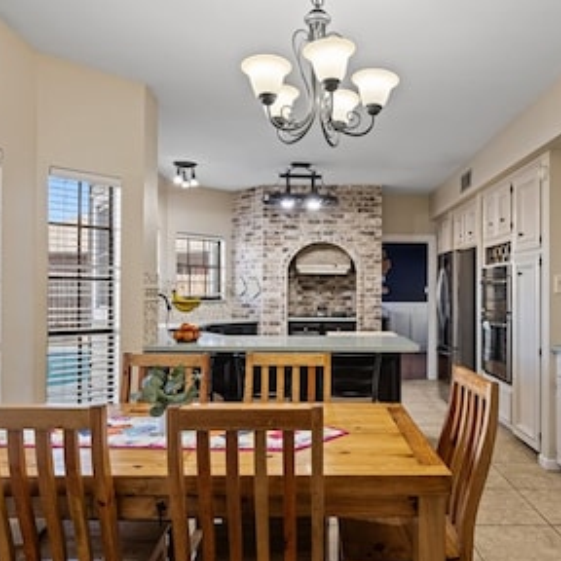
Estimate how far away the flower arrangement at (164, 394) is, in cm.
203.3
